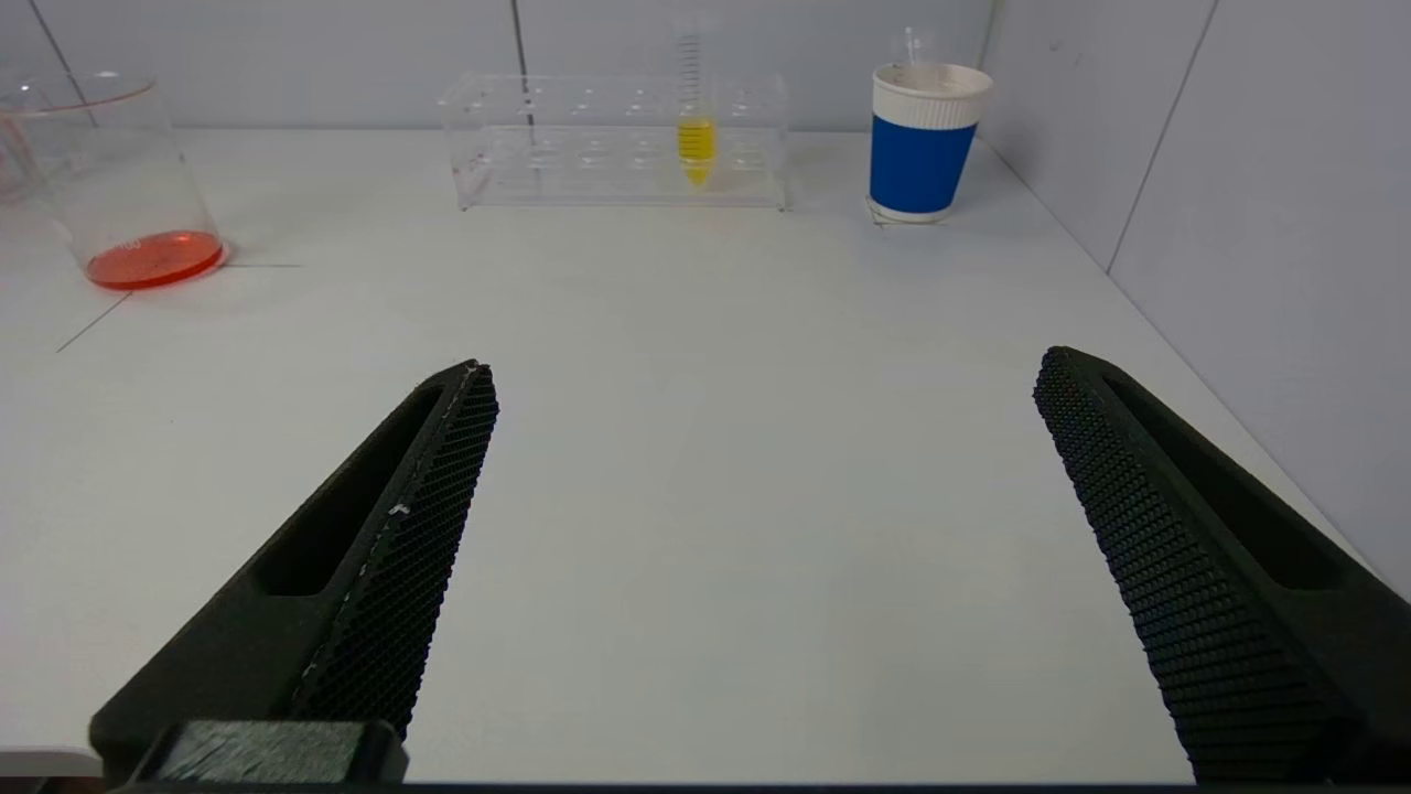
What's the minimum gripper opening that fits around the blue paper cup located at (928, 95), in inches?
approximately 2.4 in

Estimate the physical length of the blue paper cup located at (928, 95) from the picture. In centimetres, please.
approximately 10.9 cm

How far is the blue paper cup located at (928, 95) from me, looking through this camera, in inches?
approximately 17.4 in

